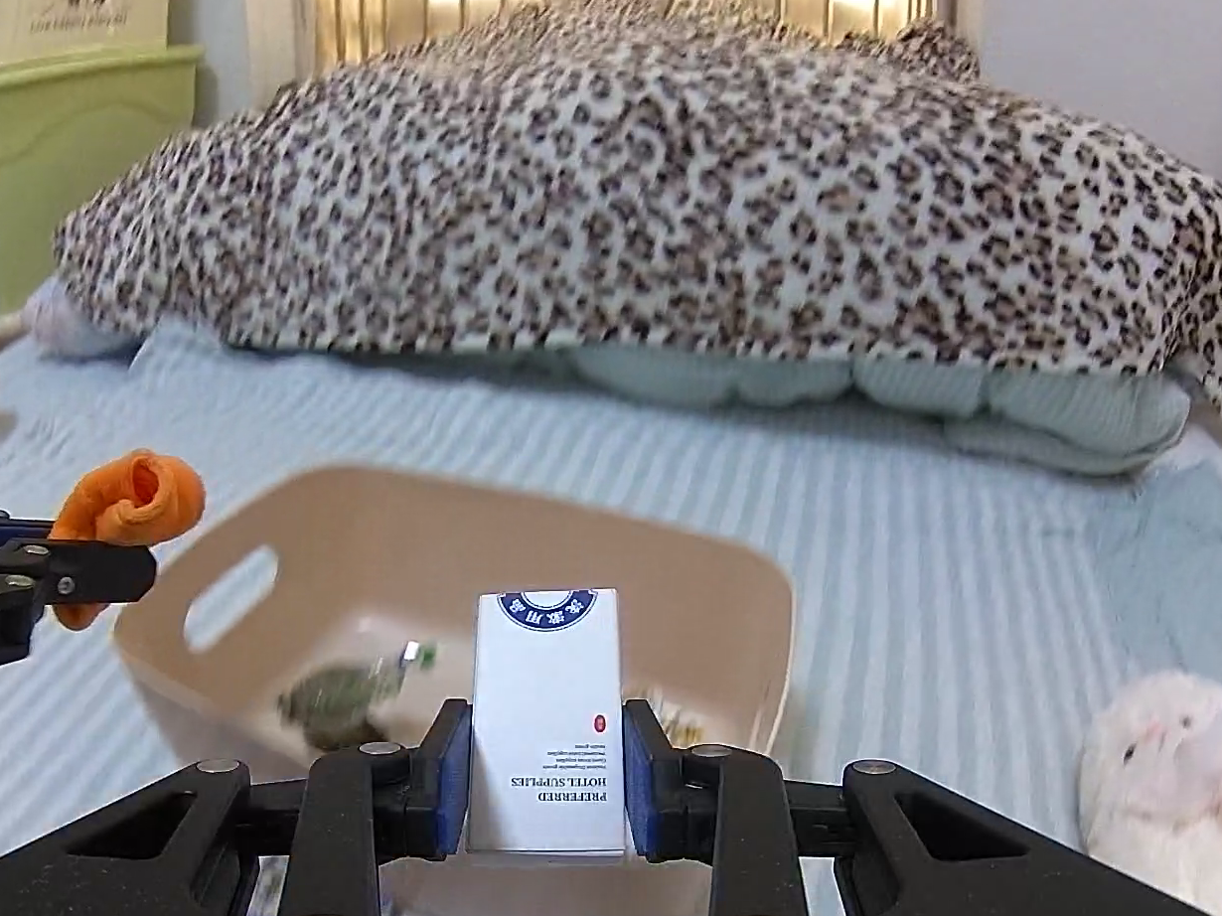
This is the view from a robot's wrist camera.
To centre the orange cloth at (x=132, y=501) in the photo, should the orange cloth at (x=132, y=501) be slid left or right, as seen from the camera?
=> right
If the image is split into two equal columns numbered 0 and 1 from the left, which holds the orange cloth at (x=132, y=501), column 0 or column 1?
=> column 0
